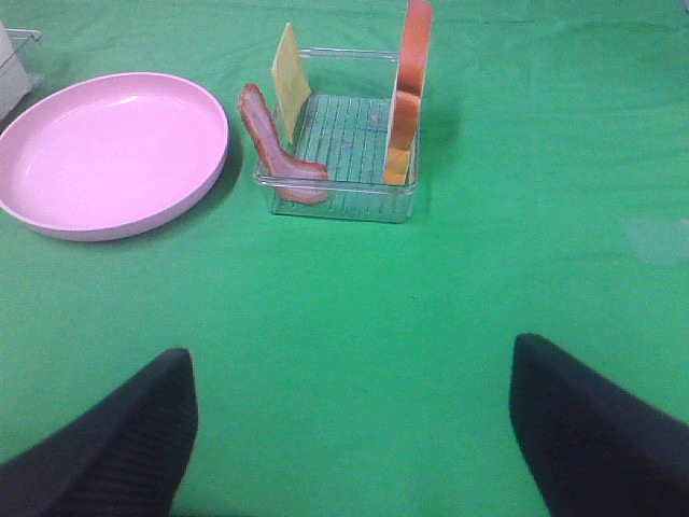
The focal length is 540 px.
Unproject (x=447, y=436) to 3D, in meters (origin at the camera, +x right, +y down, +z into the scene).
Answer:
(0.065, 0.124, 0.341)

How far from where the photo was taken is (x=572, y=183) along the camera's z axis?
0.48m

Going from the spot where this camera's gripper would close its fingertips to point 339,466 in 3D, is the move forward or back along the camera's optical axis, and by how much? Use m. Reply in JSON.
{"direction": "forward", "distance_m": 0.211}

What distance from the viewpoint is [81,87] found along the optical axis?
1.749ft

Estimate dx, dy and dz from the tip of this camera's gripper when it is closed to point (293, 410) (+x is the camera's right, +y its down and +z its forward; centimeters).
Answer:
(-3.4, 8.1, 23.3)

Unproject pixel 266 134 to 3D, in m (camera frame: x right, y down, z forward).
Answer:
(-0.064, -0.087, 0.442)

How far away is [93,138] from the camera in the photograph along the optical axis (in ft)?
1.69

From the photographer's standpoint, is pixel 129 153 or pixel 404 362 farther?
pixel 129 153

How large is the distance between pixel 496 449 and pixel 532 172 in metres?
0.25

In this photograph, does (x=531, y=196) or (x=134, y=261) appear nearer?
(x=134, y=261)

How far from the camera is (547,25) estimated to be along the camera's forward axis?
2.089 ft

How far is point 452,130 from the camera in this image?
52.5cm

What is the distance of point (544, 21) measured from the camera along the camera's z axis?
644 millimetres

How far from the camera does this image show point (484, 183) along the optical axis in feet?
1.57

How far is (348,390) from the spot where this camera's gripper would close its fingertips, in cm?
25.1

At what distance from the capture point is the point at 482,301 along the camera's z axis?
40.3 cm

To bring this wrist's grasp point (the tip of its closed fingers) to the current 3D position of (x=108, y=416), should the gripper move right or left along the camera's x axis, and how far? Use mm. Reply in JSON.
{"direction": "left", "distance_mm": 38}

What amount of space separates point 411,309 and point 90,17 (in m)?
0.54

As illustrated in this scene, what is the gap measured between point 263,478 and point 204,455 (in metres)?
0.04

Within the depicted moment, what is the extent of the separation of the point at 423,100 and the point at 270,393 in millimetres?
338

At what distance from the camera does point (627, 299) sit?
0.40 meters

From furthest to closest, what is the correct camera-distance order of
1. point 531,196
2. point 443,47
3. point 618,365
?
point 443,47 → point 531,196 → point 618,365

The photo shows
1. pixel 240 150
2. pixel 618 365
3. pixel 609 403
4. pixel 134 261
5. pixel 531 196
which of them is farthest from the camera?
pixel 240 150

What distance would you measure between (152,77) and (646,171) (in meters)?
0.47

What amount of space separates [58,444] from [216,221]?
0.39 m

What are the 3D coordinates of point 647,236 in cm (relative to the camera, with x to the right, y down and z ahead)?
(24.5, -0.3, 43.9)

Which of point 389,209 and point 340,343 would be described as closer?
point 340,343
